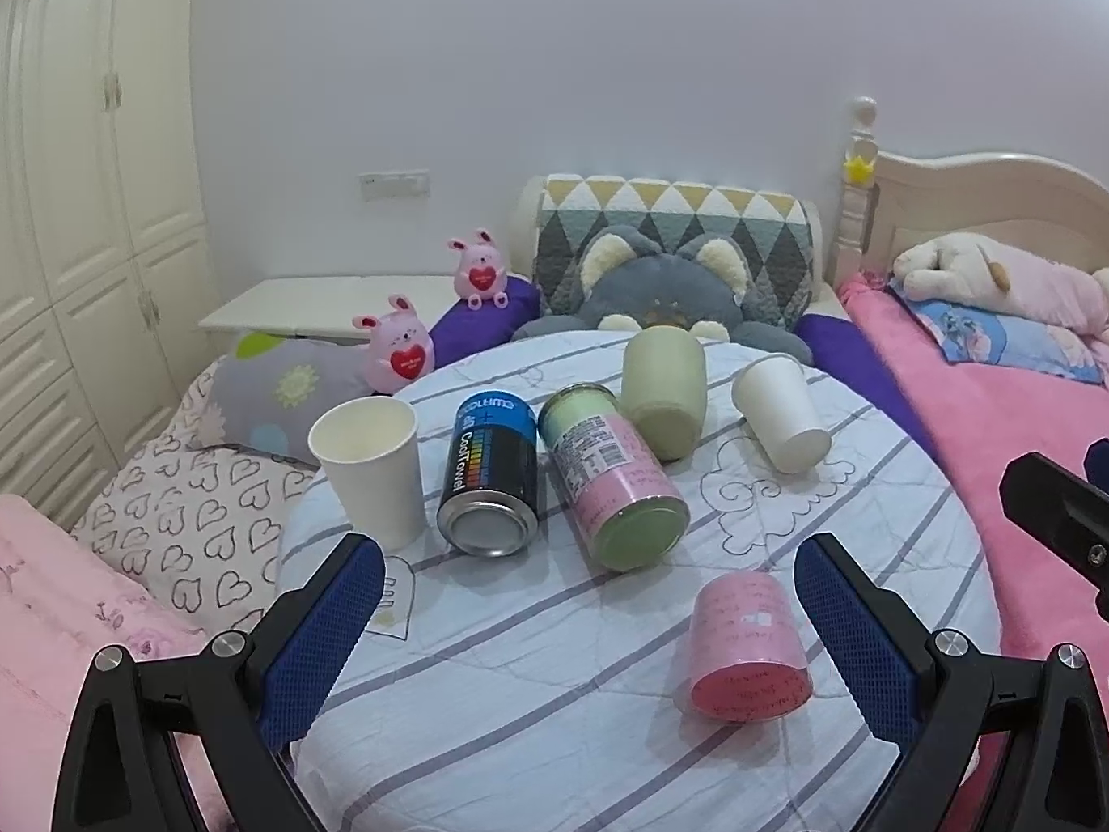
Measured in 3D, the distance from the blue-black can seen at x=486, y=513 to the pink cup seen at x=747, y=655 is 17.2cm.
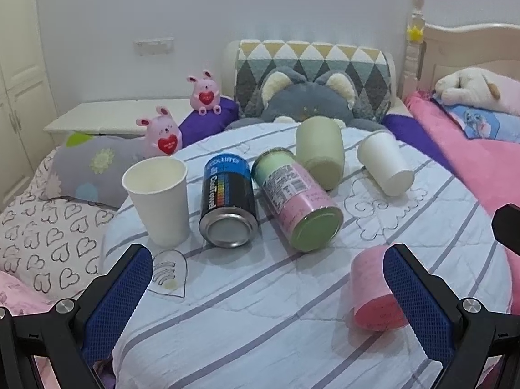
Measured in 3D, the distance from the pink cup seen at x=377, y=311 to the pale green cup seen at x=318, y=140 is 26.1cm.
